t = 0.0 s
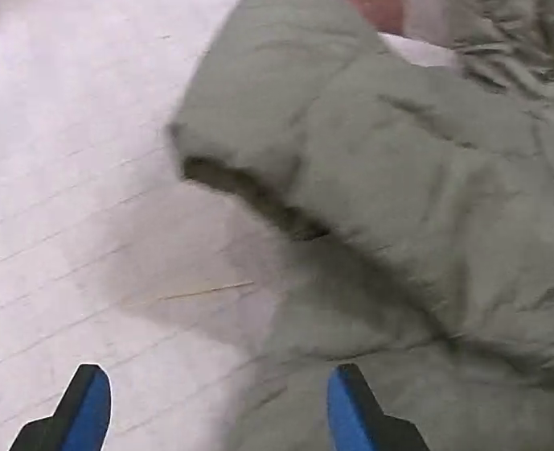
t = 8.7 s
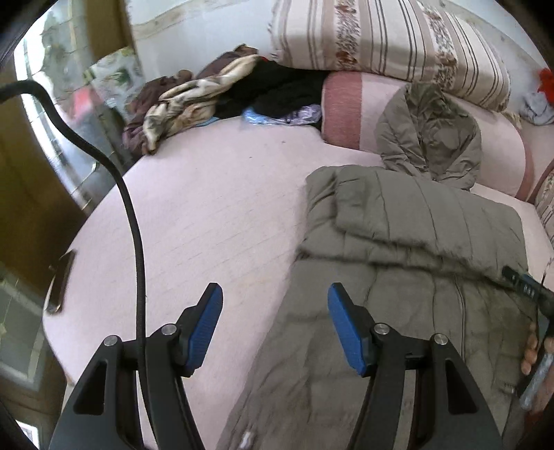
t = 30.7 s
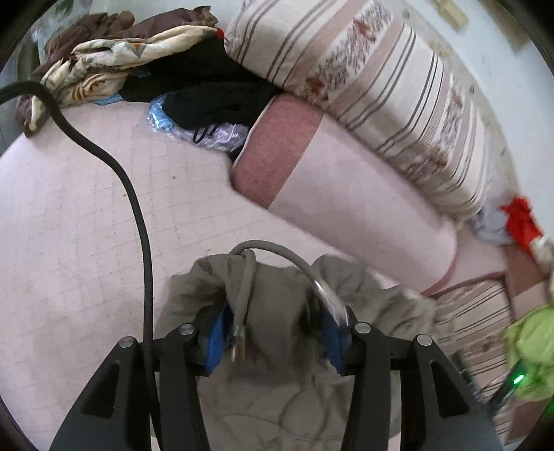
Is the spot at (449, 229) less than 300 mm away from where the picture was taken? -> no
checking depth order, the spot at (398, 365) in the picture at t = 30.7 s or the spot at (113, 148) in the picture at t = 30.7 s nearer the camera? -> the spot at (398, 365) in the picture at t = 30.7 s
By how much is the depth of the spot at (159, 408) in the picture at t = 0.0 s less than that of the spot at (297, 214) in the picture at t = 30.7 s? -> 231 mm
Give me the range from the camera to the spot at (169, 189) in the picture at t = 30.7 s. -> roughly 327 mm
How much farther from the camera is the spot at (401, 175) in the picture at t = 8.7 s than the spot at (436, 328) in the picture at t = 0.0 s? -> 47 mm
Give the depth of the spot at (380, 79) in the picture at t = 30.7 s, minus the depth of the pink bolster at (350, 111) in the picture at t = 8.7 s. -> -182 mm
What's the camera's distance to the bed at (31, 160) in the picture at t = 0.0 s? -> roughly 343 mm
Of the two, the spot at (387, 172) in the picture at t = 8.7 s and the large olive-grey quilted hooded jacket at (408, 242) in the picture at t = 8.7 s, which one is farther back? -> the spot at (387, 172) in the picture at t = 8.7 s
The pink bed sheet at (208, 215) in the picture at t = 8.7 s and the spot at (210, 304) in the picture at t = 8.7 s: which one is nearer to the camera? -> the spot at (210, 304) in the picture at t = 8.7 s
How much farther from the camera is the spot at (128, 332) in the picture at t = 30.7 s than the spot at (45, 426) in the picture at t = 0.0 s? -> 121 mm
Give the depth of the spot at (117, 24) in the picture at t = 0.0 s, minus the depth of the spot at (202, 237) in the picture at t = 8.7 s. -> 152 mm
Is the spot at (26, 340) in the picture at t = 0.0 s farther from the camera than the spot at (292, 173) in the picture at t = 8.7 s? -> no
